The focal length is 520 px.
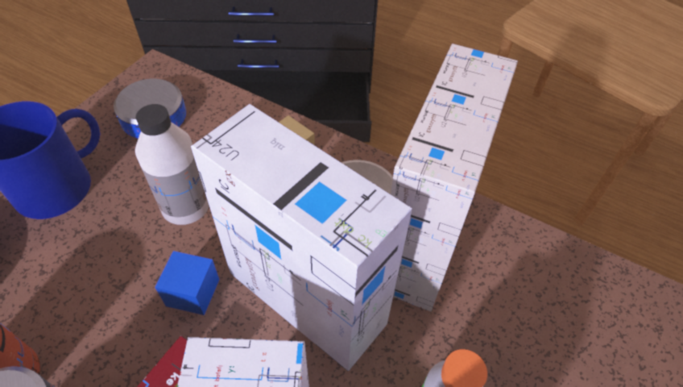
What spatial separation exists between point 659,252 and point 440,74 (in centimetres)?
129.8

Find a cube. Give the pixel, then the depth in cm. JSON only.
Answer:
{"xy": [188, 282], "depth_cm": 50.1}

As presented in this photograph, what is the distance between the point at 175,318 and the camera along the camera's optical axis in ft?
1.71

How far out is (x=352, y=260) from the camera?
0.34 meters

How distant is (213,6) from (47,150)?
111.4 centimetres

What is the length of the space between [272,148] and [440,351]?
265mm

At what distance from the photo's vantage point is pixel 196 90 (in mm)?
727

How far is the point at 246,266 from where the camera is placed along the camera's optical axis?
49.7cm

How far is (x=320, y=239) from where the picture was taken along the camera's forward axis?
34.6 cm

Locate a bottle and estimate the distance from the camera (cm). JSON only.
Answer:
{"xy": [170, 166], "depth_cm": 51.3}

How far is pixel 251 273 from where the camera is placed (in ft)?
1.65

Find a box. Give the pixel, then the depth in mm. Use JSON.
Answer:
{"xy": [446, 164], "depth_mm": 387}

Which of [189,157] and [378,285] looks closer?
[378,285]

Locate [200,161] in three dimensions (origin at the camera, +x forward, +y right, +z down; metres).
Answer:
(0.401, -0.108, -0.025)

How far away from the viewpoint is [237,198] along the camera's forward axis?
400 millimetres

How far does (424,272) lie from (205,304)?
0.723 feet

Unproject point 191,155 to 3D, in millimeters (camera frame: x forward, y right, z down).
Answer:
(531, -153, -39)

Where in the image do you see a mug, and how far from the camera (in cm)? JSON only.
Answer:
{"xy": [47, 167], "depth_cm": 54.5}

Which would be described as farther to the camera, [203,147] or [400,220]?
[203,147]

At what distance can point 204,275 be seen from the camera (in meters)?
0.51
